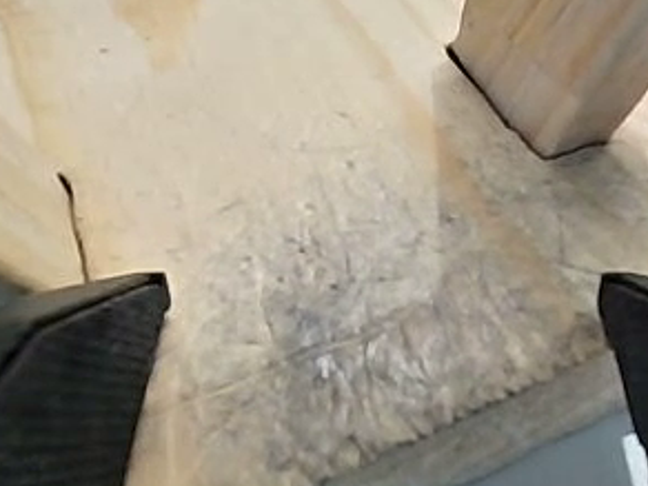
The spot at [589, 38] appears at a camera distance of 0.11 m.
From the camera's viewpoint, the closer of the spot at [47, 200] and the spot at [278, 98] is the spot at [47, 200].
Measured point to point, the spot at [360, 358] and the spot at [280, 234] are 0.03 m apart.
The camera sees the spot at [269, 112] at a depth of 0.13 m.
